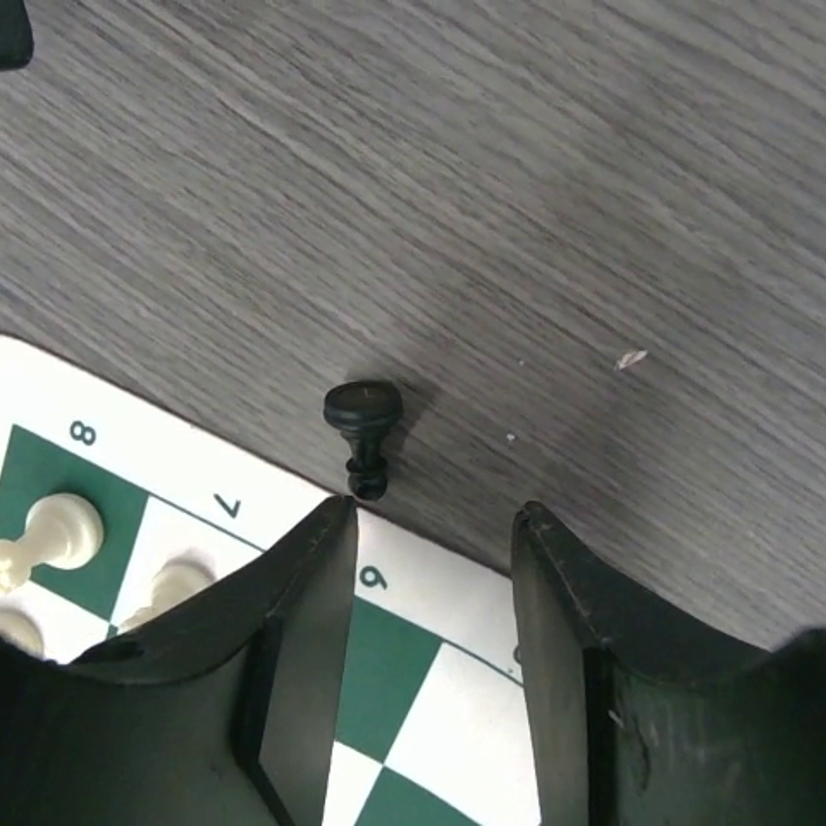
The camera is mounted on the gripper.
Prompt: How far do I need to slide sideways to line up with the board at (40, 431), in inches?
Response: left by 3.5 inches

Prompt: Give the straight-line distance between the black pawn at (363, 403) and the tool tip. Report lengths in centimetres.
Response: 2.5 centimetres

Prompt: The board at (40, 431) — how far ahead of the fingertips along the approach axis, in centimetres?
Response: 2.6 centimetres

